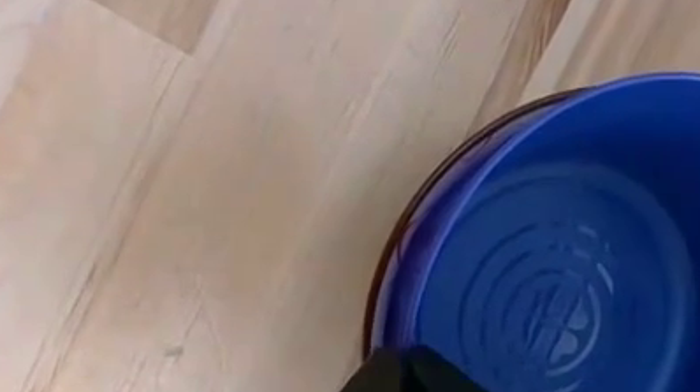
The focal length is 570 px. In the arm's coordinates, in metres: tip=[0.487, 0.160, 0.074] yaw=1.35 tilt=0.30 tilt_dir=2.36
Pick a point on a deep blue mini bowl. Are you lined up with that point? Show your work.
Deep blue mini bowl: at (644, 271)
Where the gripper would land: (347, 305)
Error right in the picture ≈ 0.079 m
Error up in the picture ≈ 0.014 m
Picture right, in the arm's axes = (cos(yaw), sin(yaw)) = (cos(1.35), sin(1.35)) = (0.219, 0.976)
Picture up, in the arm's axes = (-sin(yaw), cos(yaw)) = (-0.976, 0.219)
Move = error right · picture right + error up · picture up = 0.079 · (0.219, 0.976) + 0.014 · (-0.976, 0.219) = (0.004, 0.080) m
Target = tip + move = (0.487, 0.160) + (0.004, 0.080) = (0.491, 0.240) m
Distance to move = √(0.004² + 0.080²) = 0.080 m
Lined up (within 0.02 m)? 0.080 ≥ 0.02, so no
